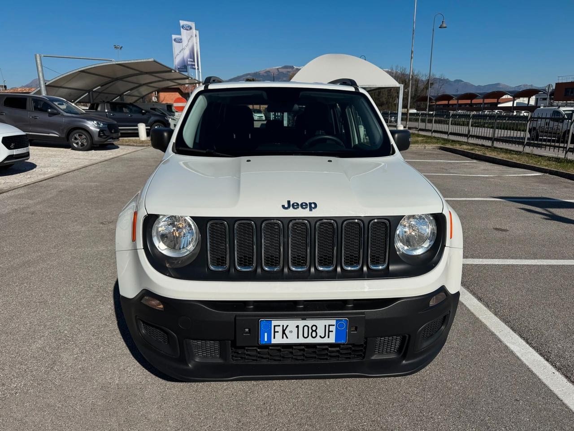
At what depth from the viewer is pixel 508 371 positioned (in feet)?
8.96

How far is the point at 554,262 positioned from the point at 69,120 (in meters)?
14.2

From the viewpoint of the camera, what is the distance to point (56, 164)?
1139 cm

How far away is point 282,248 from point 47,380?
171 cm

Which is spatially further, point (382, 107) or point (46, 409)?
point (382, 107)

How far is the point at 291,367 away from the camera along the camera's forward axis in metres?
2.20

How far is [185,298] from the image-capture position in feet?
6.83

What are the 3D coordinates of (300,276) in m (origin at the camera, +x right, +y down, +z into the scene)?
(0.07, 0.31, 2.15)

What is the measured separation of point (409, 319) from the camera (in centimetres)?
217

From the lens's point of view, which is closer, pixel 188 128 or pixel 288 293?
pixel 288 293

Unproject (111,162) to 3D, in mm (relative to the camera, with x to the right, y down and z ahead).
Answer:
(-4993, -1515, 12234)

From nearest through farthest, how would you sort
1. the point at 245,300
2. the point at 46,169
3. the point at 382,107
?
1. the point at 245,300
2. the point at 46,169
3. the point at 382,107

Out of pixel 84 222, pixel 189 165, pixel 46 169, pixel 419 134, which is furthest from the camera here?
pixel 419 134

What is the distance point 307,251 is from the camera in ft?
7.08

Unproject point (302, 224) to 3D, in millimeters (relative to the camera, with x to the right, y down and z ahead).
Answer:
(77, 46, 2137)

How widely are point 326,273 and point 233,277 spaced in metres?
0.47

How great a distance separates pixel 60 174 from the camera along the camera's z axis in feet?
32.2

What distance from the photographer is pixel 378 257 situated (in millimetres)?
2225

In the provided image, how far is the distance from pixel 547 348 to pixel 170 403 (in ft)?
8.34

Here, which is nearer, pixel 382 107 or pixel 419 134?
pixel 419 134

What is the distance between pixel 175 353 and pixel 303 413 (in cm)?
79

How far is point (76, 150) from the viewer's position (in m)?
14.4

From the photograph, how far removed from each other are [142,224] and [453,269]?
1.66 metres
